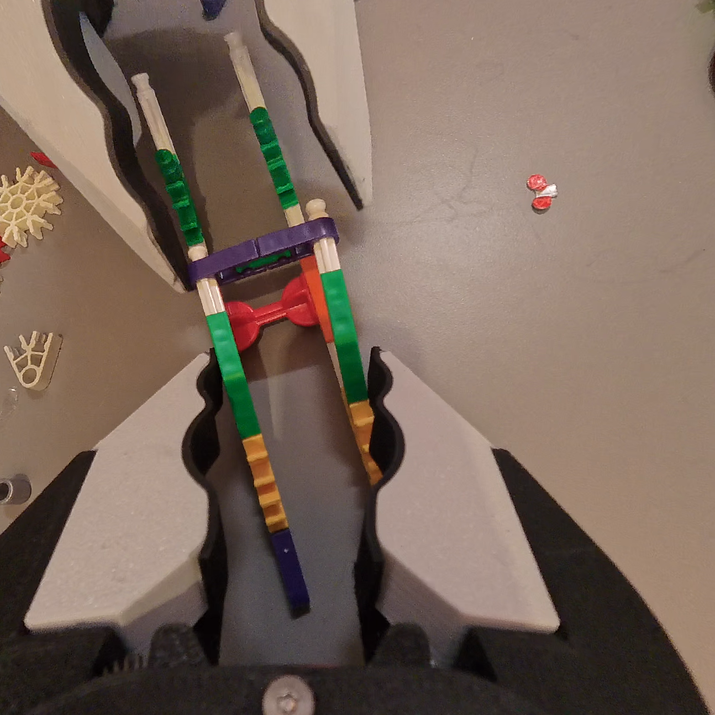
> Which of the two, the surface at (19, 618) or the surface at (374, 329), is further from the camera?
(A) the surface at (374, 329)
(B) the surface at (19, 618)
A
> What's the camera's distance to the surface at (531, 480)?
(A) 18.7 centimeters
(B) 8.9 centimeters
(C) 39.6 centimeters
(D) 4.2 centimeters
B
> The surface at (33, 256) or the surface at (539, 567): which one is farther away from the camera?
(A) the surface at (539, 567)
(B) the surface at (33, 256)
B
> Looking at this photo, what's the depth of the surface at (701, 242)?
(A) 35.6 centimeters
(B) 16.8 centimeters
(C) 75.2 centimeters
B
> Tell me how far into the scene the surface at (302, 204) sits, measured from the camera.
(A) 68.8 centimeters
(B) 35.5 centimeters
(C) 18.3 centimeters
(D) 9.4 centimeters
C
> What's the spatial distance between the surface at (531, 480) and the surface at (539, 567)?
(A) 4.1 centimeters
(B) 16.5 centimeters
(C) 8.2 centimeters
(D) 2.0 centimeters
D
